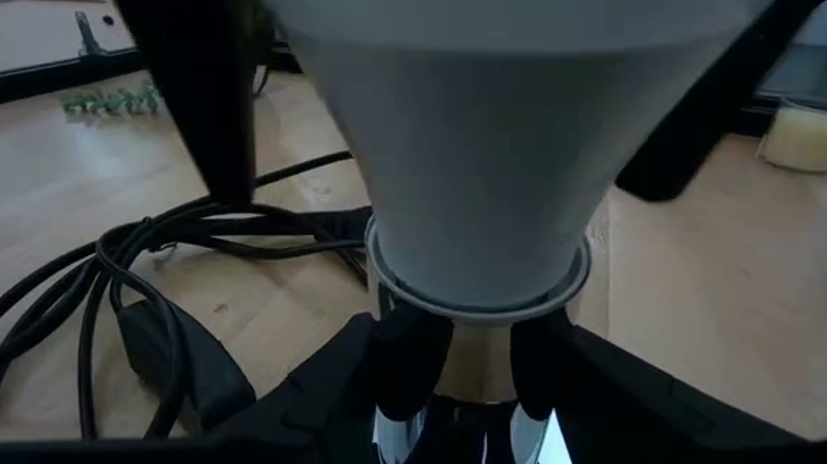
TCP vertical move in camera frame for the bulb located at (x=490, y=137) ... up
range to the chrome socket stem located at (x=453, y=411) from gripper tips ... 2.3cm
the bulb located at (x=490, y=137) camera distance ... 5.1cm
